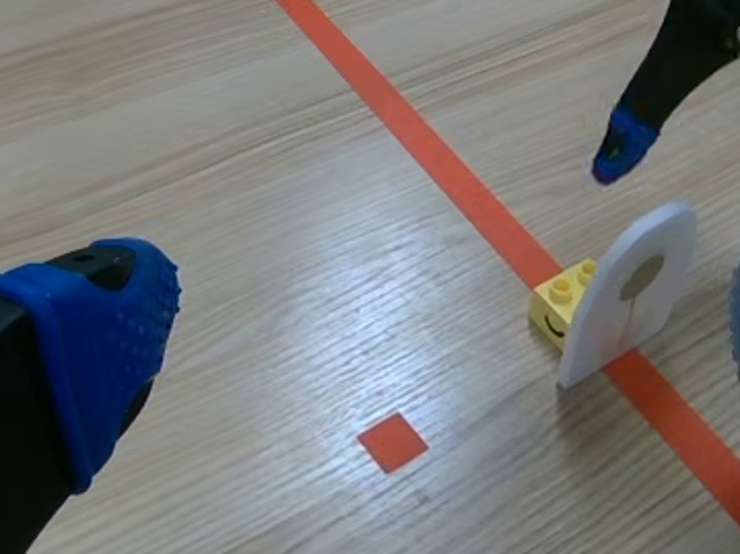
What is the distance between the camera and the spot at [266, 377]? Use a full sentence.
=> Relative to the camera, the spot at [266, 377] sits at a depth of 33.2 centimetres.
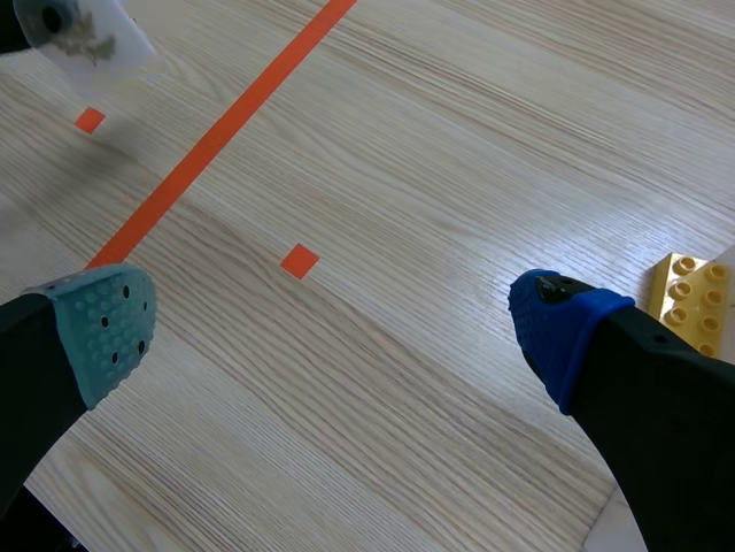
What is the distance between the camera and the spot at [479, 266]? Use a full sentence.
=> Relative to the camera, the spot at [479, 266] sits at a depth of 29.4 centimetres.
